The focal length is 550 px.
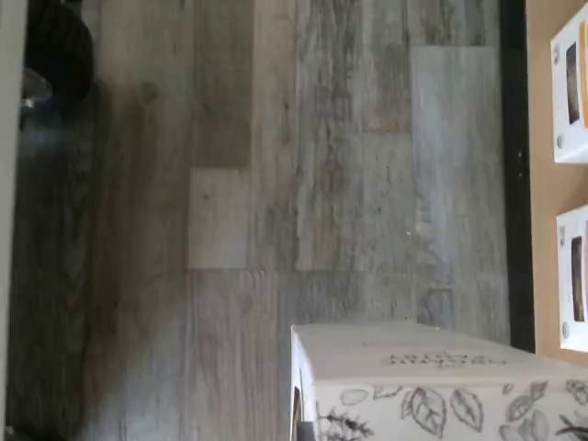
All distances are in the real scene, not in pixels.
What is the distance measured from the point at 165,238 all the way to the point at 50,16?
0.751 feet

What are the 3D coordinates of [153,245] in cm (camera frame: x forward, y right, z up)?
(58.0, -15.5, -1.6)

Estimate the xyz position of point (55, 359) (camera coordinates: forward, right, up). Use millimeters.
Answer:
(566, -250, -131)

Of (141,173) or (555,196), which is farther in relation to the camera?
(141,173)

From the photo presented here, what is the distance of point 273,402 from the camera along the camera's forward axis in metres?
0.558

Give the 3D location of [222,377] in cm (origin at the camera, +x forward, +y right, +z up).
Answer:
(56.0, -8.0, -14.8)

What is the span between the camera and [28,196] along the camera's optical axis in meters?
0.592

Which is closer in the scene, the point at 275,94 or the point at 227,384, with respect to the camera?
the point at 227,384

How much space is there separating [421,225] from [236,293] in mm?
206

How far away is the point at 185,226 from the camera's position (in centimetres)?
58.2

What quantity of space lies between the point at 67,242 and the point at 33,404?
16.6 centimetres

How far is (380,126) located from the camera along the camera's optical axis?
599mm

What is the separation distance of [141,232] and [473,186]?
1.165 feet

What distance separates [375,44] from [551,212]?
0.258 meters

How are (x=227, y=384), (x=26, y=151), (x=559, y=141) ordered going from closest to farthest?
(x=559, y=141)
(x=227, y=384)
(x=26, y=151)

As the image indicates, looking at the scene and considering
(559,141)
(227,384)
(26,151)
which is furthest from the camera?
(26,151)

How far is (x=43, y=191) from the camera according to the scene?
1.942 feet

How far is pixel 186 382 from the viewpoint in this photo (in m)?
0.560

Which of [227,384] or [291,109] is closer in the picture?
[227,384]

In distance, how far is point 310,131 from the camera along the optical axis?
59.7cm

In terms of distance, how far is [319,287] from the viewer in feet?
1.882

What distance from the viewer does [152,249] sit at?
0.579 m

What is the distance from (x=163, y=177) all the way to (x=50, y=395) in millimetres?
247
